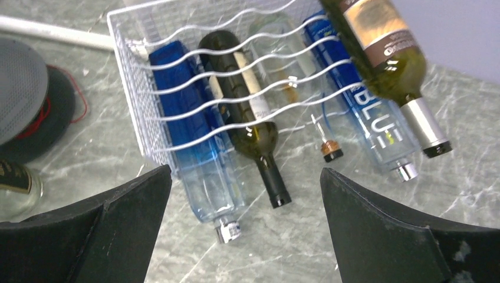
If the olive-green wine bottle at x=375, y=35 and the blue bottle at x=203, y=163 traded places, would the olive-green wine bottle at x=375, y=35 end up to the right or left of the blue bottle at x=203, y=163?
Answer: left
Approaching the blue bottle at x=203, y=163 to sweep it apart from the olive-green wine bottle at x=375, y=35: come at it from the left or right, in camera terms?
Answer: right
